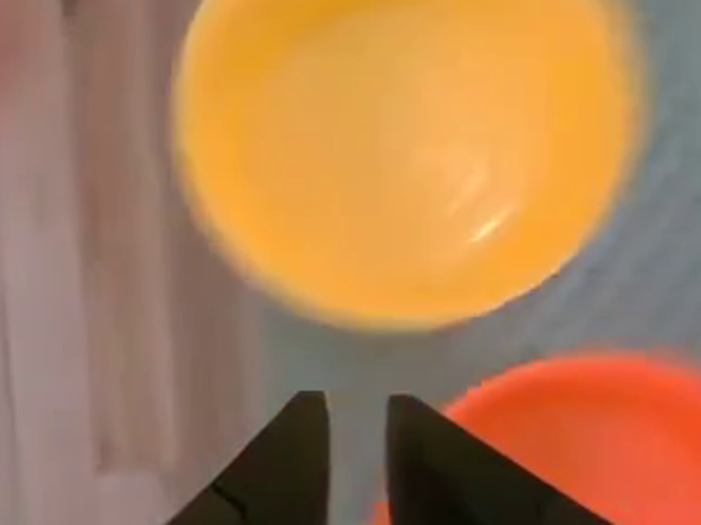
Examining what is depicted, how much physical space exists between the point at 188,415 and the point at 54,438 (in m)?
0.073

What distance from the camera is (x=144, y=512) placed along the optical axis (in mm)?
371

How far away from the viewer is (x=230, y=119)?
0.556 ft

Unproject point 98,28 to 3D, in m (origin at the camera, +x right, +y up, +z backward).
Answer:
(-0.139, 0.128, -0.408)

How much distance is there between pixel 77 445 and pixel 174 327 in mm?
80

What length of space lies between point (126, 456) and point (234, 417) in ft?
0.199

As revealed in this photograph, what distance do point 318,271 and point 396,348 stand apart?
0.733 ft

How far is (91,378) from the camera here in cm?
38.1

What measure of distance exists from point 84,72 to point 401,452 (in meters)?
0.368

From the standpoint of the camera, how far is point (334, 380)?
378 millimetres

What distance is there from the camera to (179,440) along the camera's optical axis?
376 millimetres

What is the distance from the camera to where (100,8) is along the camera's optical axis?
40.9 centimetres

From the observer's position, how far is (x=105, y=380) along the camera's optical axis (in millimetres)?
381

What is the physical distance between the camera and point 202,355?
0.382 m

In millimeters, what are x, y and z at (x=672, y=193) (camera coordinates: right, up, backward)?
(155, 33, -383)

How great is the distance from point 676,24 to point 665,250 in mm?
114

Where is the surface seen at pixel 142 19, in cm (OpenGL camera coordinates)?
(-11.4, 13.2, -40.8)

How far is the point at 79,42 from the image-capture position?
1.335 feet
